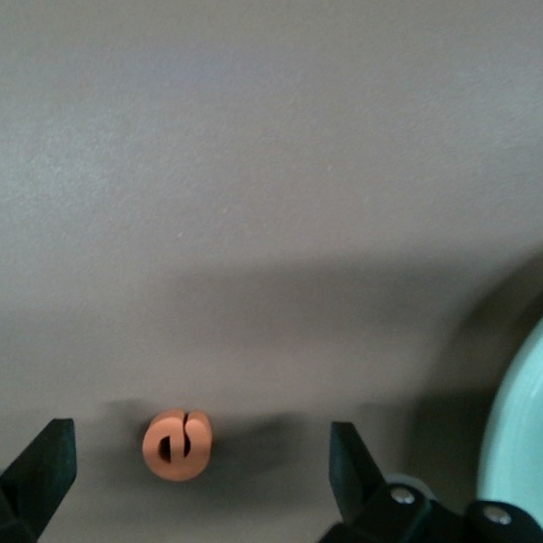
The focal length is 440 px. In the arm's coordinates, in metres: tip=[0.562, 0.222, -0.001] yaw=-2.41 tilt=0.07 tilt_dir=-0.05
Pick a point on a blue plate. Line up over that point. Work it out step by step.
Blue plate: pixel (539, 451)
Where the gripper would land: (207, 431)
Offset right in the image: about 0.122 m
Offset up in the image: about -0.008 m
Image right, in the arm's axes = (cos(yaw), sin(yaw)) = (cos(-2.41), sin(-2.41)) = (-0.744, -0.668)
Image up, in the arm's axes = (-sin(yaw), cos(yaw)) = (0.668, -0.744)
Move = offset right * image right + offset up * image up = 0.122 * (-0.744, -0.668) + (-0.008) * (0.668, -0.744) = (-0.096, -0.076) m
New position = tip + move = (0.562, 0.222) + (-0.096, -0.076) = (0.466, 0.146) m
Distance to move = sqrt((-0.096)^2 + (-0.076)^2) = 0.122 m
Already lined up (within 0.02 m)? 0.122 >= 0.02, so no
